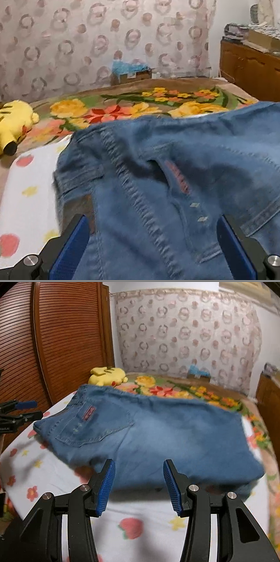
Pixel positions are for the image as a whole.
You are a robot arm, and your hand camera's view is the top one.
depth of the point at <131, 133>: 0.25m
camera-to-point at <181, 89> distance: 1.25m
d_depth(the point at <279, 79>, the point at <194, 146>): 1.11m
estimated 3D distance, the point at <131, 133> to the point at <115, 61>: 1.74m
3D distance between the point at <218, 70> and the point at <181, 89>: 1.09m
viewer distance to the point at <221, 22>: 1.81m
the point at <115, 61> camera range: 1.83m
